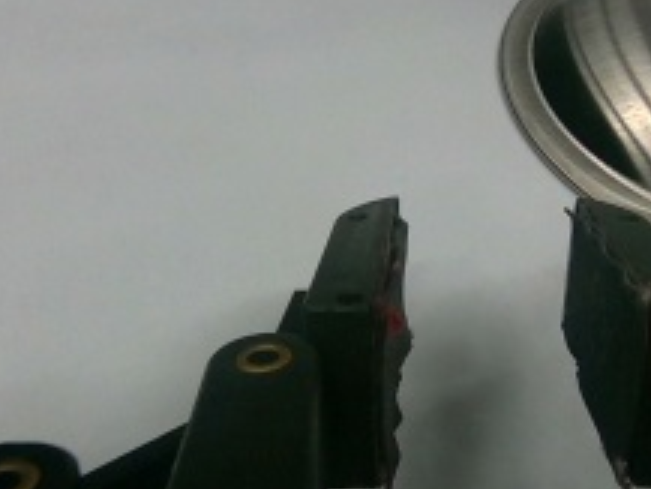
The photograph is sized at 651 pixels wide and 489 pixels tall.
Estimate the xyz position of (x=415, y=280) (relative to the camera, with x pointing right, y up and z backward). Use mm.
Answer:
(19, -7, -134)

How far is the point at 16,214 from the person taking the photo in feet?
0.515

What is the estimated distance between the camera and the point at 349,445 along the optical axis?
0.073 m

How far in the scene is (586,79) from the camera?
0.531 ft

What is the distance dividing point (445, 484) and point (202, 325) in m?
0.056

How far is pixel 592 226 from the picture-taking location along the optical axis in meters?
0.079

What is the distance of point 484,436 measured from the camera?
4.38 inches

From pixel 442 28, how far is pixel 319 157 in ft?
0.206

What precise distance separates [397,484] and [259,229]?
6.4cm

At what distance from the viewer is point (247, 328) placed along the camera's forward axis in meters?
0.131

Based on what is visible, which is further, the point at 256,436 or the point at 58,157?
the point at 58,157

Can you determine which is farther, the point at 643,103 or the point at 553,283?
the point at 643,103

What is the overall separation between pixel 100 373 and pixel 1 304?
2.9cm

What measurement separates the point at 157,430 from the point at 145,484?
0.058 m

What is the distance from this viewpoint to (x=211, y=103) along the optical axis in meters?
0.175

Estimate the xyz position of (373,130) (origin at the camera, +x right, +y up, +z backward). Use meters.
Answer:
(0.013, 0.029, -0.163)

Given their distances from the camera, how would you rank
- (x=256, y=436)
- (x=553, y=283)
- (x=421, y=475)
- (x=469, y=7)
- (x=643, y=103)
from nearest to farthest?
(x=256, y=436), (x=421, y=475), (x=553, y=283), (x=643, y=103), (x=469, y=7)

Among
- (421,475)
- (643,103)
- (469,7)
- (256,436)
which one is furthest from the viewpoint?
(469,7)

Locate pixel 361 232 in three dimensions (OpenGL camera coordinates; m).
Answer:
(0.005, 0.002, -0.086)

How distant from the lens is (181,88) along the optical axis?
0.592 feet

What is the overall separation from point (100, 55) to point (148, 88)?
0.90 inches

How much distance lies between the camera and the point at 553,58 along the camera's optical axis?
169mm
